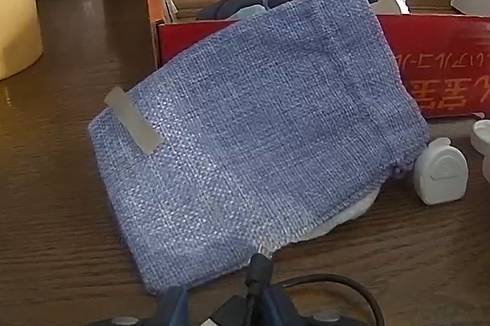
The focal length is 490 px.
The straight-line distance between the blue pouch located at (282, 117) and the red box located at (485, 19) is 130 millimetres.
To fit around the blue pouch, the fingers should spread 95 millimetres.
